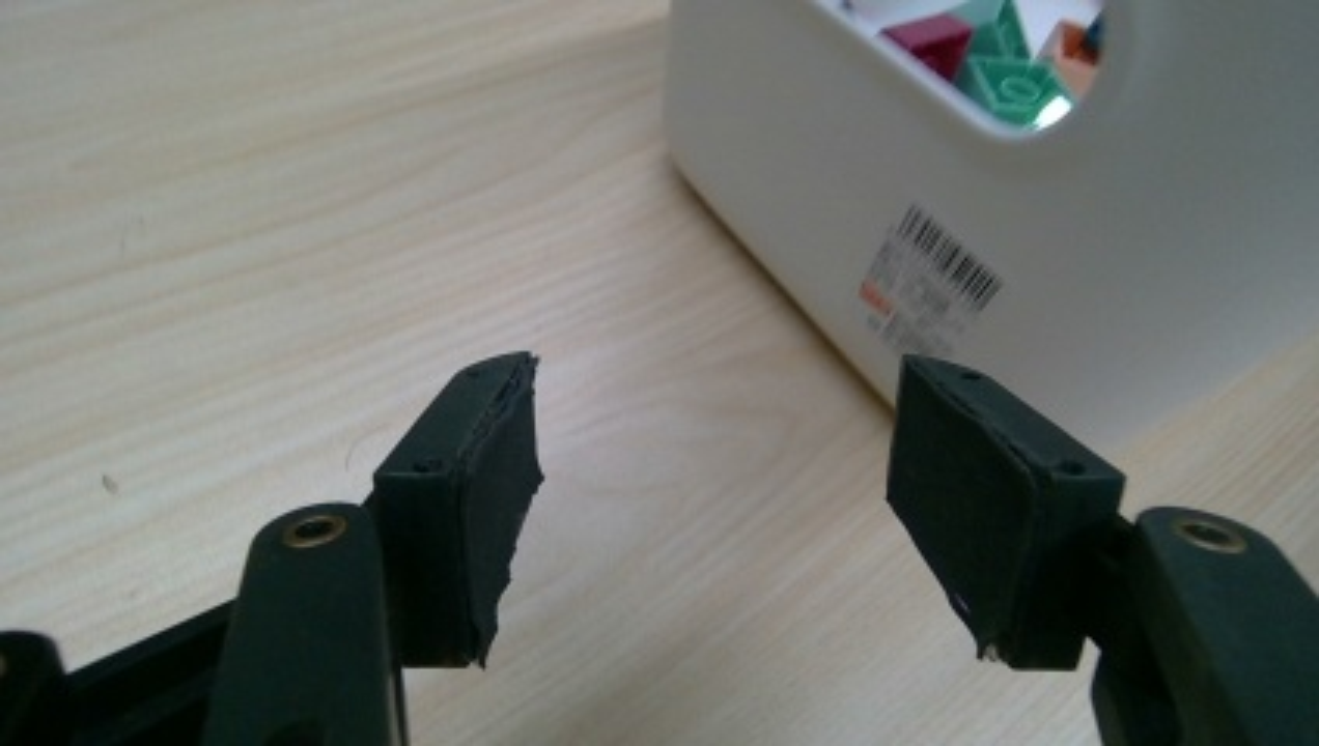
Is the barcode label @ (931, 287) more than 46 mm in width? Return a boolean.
False
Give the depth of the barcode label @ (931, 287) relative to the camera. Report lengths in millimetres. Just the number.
142
